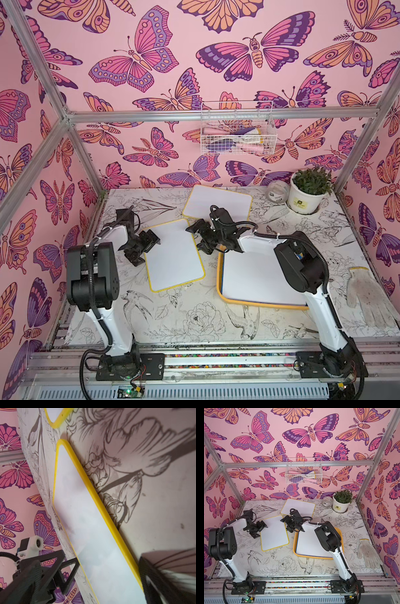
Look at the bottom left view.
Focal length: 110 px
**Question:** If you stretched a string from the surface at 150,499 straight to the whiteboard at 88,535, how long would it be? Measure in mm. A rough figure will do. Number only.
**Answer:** 119

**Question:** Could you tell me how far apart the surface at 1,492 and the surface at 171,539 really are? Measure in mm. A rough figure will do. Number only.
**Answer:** 592

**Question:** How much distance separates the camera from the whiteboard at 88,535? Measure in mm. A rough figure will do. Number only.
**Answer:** 172

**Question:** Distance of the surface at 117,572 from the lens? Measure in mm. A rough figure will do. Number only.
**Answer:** 138

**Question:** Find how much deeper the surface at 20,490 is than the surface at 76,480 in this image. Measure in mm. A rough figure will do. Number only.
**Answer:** 339

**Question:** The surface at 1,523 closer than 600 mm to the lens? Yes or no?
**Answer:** Yes.

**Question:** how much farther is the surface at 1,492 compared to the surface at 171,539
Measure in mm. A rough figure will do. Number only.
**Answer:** 366

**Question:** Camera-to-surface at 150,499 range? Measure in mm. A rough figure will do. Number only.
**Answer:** 74

